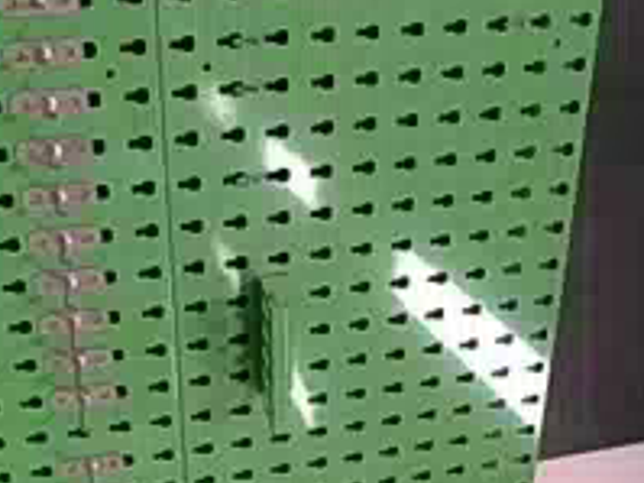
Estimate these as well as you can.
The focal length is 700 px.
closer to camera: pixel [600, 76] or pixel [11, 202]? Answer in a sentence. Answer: That's pixel [11, 202].
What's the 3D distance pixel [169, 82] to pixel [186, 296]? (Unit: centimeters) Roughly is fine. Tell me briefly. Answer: 25 centimeters or so.
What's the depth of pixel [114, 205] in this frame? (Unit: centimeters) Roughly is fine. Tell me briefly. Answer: Approximately 73 centimeters.
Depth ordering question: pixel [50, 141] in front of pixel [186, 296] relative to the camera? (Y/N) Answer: Y
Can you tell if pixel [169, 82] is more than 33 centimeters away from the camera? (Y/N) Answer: Y
